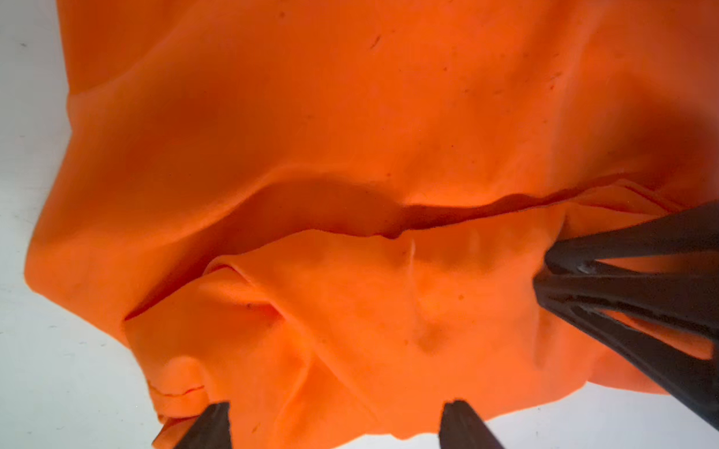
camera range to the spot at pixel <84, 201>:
14.7 centimeters
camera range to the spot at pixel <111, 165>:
14.9 centimeters
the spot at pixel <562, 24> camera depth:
16.0 centimeters
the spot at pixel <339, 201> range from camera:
17.0 centimeters
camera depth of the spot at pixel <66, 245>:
14.5 centimeters
